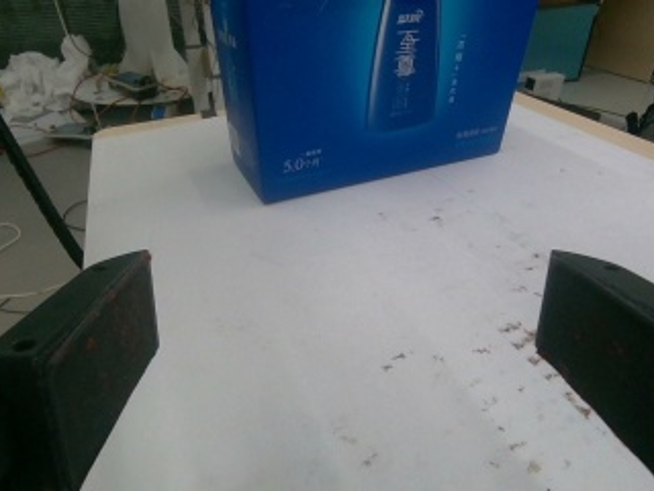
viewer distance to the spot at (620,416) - 8.5 centimeters
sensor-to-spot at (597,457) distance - 22.5 centimeters
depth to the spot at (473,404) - 25.2 centimeters
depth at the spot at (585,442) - 23.1 centimeters
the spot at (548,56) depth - 331.0 centimeters
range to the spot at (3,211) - 229.3 centimeters
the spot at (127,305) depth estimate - 8.0 centimeters
